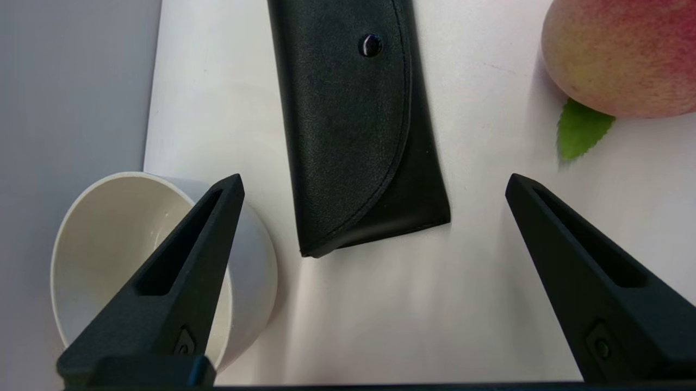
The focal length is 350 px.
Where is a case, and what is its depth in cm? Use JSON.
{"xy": [353, 124], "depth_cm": 15.2}
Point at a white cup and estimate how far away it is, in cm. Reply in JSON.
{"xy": [109, 244], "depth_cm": 21.7}
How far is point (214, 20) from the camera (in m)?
0.222
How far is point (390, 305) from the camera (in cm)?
18.6
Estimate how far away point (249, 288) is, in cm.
16.5
